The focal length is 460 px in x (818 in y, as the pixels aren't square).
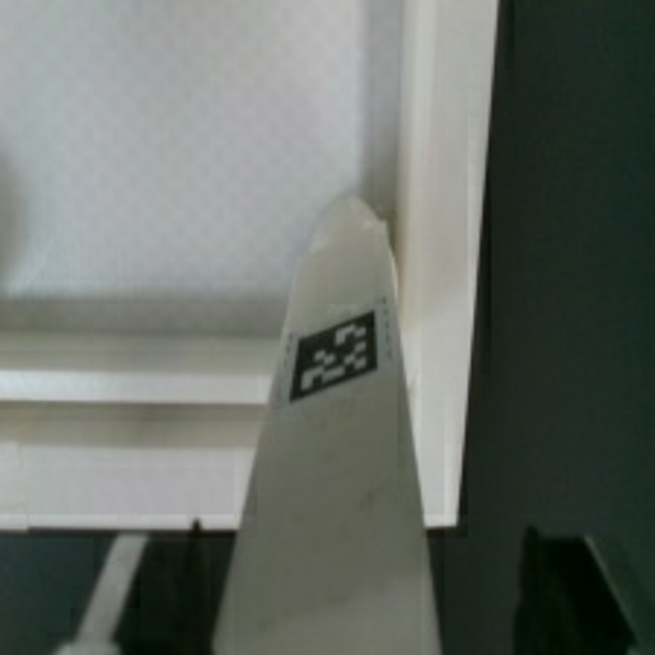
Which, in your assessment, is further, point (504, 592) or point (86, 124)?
point (504, 592)

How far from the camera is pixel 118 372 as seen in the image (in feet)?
0.582

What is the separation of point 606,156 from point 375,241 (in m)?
0.109

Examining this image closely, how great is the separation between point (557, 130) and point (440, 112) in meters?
0.061

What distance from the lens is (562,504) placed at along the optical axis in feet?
0.721

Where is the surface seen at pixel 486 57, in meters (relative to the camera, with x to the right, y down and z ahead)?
(0.052, -0.050, 0.157)

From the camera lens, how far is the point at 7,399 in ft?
0.574

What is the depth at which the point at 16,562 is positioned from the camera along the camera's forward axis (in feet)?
0.697

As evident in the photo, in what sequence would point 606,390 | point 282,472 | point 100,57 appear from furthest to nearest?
point 606,390
point 100,57
point 282,472

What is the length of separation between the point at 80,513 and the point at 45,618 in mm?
67

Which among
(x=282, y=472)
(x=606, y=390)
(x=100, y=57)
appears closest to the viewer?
(x=282, y=472)

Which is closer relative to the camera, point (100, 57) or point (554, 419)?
point (100, 57)

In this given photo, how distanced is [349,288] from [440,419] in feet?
0.219

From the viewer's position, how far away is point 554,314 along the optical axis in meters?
0.203

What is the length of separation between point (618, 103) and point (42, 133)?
0.228 metres

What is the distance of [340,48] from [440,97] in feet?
0.139

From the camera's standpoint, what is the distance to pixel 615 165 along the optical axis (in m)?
0.192

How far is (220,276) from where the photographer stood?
7.55 inches

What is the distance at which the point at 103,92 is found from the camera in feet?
0.582

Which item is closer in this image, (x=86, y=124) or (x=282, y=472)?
(x=282, y=472)

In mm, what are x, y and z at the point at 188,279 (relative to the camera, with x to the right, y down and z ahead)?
(-59, -10, 191)

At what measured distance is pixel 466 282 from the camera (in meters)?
0.170

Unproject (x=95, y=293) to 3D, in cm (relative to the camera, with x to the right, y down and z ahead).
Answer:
(-9.7, -0.7, 19.1)
